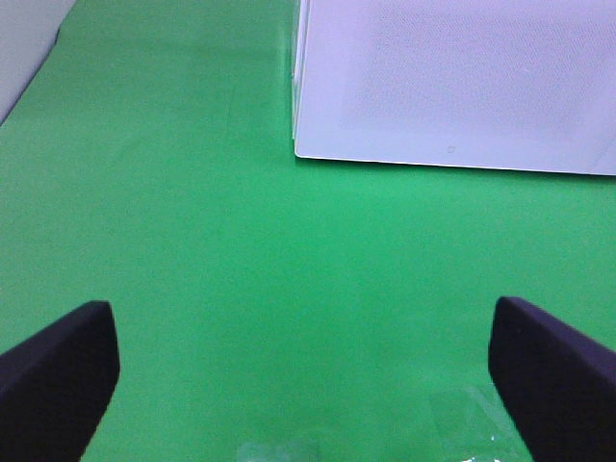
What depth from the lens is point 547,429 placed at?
99 millimetres

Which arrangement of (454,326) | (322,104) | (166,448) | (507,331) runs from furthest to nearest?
(322,104)
(454,326)
(166,448)
(507,331)

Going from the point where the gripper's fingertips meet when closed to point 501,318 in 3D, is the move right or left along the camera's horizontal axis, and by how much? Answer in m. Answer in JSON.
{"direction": "right", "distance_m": 0.048}

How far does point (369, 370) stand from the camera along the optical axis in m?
0.389

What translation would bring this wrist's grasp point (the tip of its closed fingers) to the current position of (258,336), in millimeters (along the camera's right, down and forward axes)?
(-41, 76, 284)

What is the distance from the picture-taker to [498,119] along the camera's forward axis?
1.676 feet

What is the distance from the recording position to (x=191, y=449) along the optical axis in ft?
1.121

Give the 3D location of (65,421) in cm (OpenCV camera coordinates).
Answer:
(-4.8, 4.3, 9.7)

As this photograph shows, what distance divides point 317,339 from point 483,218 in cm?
23.6

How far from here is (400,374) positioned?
1.270ft

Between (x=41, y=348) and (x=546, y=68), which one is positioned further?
(x=546, y=68)

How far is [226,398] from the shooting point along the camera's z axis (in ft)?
1.206

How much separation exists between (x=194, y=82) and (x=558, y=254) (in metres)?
0.504

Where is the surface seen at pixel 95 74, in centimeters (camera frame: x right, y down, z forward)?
(-29.4, -18.9, 67.0)

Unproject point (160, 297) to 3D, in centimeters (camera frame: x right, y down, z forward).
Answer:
(-13.1, 7.9, 42.7)

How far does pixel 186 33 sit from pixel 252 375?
0.585 metres

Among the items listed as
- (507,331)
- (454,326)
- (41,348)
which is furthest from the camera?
(454,326)

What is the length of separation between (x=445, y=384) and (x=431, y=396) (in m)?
0.016

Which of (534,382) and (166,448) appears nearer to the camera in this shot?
(534,382)

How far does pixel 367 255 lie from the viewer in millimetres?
472

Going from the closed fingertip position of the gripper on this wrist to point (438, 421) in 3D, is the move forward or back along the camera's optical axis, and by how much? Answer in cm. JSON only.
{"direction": "forward", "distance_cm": 24.3}

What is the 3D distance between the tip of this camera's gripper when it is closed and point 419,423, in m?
0.286

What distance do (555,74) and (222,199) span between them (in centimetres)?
36.1

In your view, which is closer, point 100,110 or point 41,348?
point 41,348

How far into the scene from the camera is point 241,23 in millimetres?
796

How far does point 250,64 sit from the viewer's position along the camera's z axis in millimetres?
708

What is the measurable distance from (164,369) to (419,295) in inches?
9.12
